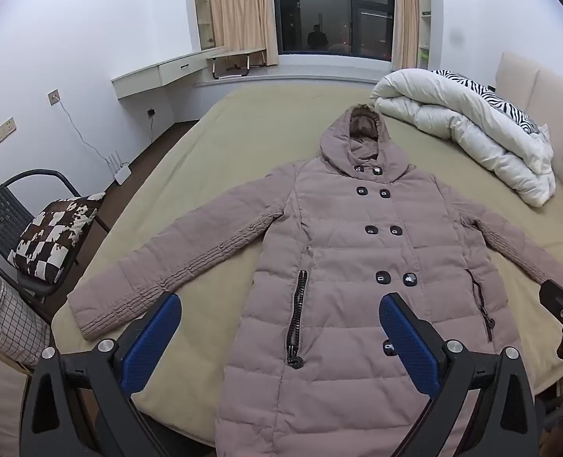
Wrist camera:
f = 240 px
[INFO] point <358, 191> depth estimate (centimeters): 59
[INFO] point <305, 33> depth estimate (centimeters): 227
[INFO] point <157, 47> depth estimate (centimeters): 158
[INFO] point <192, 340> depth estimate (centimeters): 37
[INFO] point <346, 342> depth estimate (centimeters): 34
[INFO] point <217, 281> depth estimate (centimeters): 45
